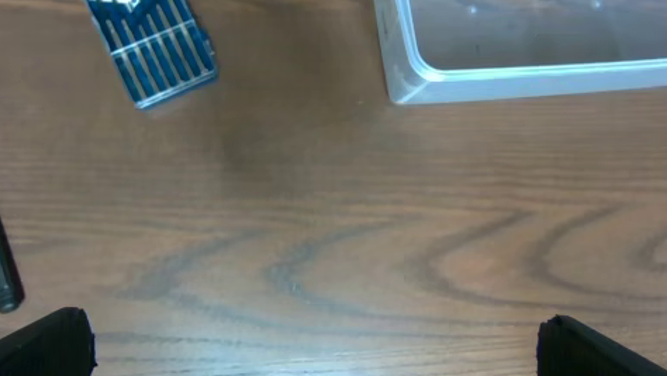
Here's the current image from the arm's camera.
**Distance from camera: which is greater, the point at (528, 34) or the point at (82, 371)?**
the point at (528, 34)

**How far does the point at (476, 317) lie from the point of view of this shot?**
about 0.367 m

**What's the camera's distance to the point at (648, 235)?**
about 0.398 m

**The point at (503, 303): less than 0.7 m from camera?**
yes

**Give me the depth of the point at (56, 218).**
about 0.330 m

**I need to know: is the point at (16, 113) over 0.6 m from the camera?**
no

